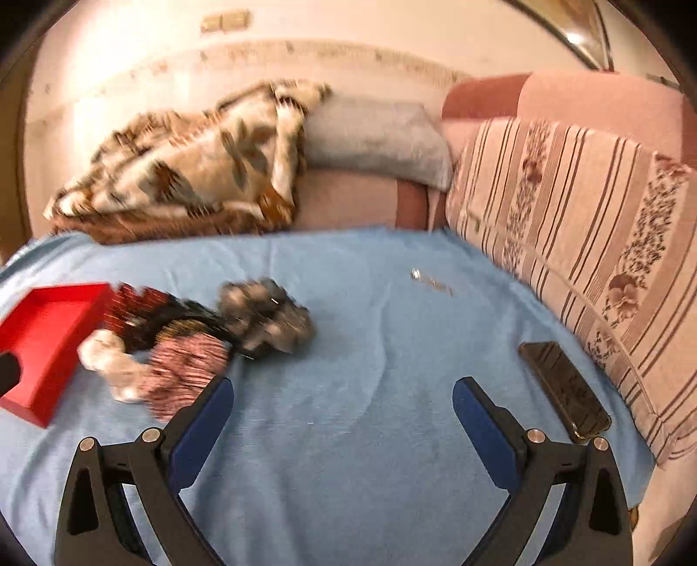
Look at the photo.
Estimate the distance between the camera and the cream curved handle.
I can't see the cream curved handle here.
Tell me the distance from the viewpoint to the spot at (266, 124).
Around 46.1 cm.
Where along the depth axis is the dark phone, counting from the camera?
Around 21.9 cm.
